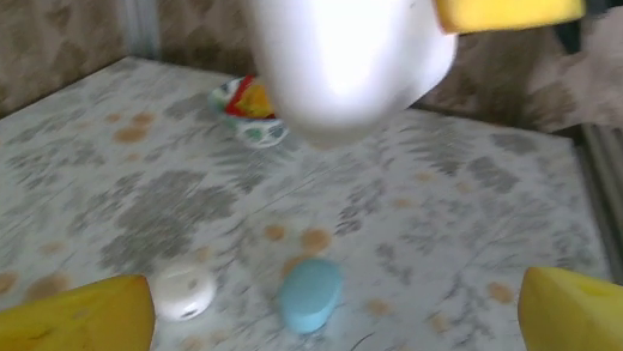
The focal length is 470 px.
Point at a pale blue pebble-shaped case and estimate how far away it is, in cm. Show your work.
Position in the image: (310, 291)
Edges: (293, 329), (324, 260)
Size in the image = sqrt((324 - 293)^2 + (329 - 260)^2) = 76 px
Physical size: about 5.6 cm
Depth = focal length * physical size / size in the image = 470 * 5.6 / 76 = 34.6 cm
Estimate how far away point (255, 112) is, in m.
0.547
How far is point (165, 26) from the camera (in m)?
0.815
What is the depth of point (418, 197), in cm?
49.4
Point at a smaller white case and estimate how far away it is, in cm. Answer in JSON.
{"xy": [182, 288], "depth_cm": 34.7}
